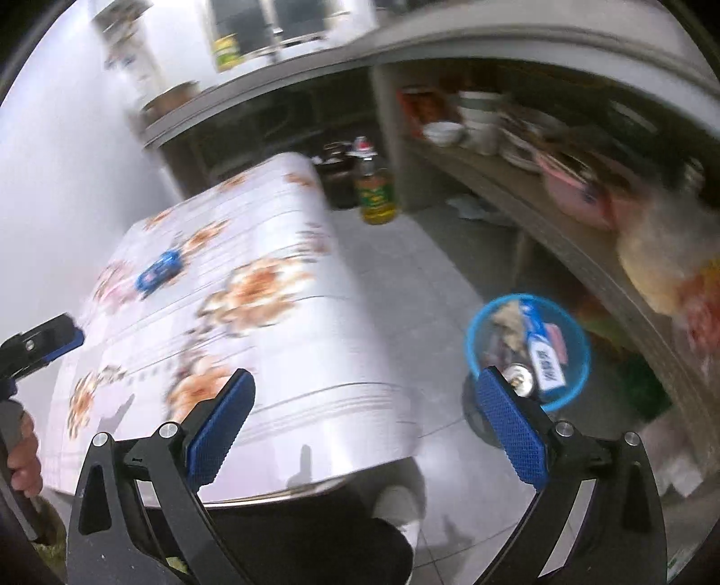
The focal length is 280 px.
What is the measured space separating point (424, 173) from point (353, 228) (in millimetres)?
387

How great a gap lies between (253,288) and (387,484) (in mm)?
502

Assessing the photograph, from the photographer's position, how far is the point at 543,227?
44.6 centimetres

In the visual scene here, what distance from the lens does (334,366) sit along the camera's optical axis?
0.201 meters

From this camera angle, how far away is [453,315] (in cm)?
77.5

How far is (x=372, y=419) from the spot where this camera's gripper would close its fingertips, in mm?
64

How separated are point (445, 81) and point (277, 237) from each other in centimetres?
94.9

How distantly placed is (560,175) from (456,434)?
574 mm

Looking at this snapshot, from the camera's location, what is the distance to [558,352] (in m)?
0.398

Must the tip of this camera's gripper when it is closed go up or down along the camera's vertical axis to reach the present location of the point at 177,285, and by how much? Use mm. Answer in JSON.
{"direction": "up", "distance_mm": 51}

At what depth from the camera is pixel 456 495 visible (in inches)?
17.88

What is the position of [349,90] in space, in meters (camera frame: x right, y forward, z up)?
(-0.096, 1.152, 1.072)

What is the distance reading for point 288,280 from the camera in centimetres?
27.3

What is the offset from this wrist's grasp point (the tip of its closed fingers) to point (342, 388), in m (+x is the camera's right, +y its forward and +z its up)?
(-0.019, 0.058, -0.029)

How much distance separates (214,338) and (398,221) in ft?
3.308

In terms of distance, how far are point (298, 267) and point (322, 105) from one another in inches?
50.98

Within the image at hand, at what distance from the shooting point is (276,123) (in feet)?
3.832

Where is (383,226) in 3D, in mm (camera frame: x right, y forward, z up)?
(64, 1142, 292)

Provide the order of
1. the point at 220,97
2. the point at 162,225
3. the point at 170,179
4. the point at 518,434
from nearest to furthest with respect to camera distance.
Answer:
1. the point at 518,434
2. the point at 162,225
3. the point at 220,97
4. the point at 170,179

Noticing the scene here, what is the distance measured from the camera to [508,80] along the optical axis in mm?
734

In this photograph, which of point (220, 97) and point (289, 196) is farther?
point (220, 97)

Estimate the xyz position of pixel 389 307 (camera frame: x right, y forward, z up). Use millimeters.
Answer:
(66, 845, -35)

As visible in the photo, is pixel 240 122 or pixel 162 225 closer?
pixel 162 225

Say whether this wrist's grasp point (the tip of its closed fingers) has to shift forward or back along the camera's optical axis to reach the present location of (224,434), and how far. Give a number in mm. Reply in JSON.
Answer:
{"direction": "back", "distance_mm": 54}

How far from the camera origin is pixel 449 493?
0.462m

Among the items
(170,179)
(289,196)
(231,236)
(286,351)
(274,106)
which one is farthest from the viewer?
(274,106)

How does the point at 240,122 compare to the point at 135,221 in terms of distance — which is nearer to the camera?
the point at 135,221
